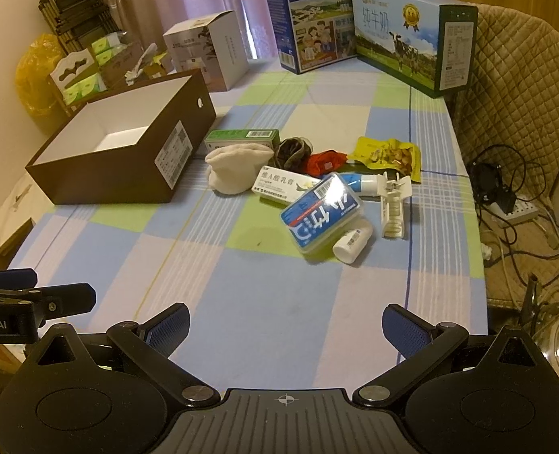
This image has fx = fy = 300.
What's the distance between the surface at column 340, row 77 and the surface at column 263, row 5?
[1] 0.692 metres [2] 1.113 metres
2
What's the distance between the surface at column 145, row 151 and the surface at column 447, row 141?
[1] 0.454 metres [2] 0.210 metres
1
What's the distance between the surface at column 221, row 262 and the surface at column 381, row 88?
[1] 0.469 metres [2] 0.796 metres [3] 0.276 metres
1
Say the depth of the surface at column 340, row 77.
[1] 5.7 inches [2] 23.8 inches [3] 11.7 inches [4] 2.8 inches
2
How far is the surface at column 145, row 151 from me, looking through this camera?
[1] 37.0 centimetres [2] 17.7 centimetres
1
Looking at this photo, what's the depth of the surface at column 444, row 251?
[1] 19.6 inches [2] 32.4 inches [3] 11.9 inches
3
